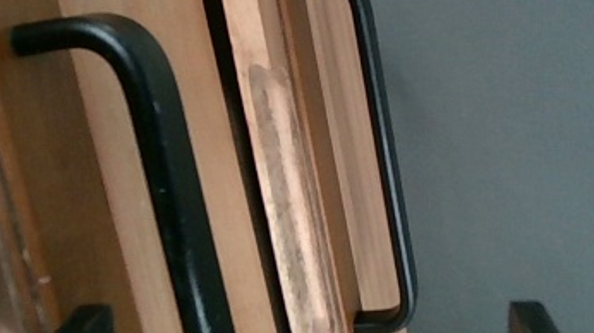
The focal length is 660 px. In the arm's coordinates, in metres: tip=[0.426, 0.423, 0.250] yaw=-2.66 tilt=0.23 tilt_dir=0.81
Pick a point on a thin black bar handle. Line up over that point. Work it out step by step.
Thin black bar handle: pixel (376, 321)
Spot straight below the gripper: (394, 147)
Error right in the picture ≈ -0.009 m
Error up in the picture ≈ -0.083 m
Picture right, in the arm's axes = (cos(yaw), sin(yaw)) = (cos(-2.66), sin(-2.66)) = (-0.886, -0.463)
Picture up, in the arm's axes = (-sin(yaw), cos(yaw)) = (0.463, -0.886)
Move = error right · picture right + error up · picture up = -0.009 · (-0.886, -0.463) + (-0.083) · (0.463, -0.886) = (-0.030, 0.078) m
Target = tip + move = (0.426, 0.423) + (-0.030, 0.078) = (0.396, 0.501) m
Distance to move = √((-0.030)² + 0.078²) = 0.084 m
Lined up to begin with (within 0.02 m)? 0.084 ≥ 0.02, so no
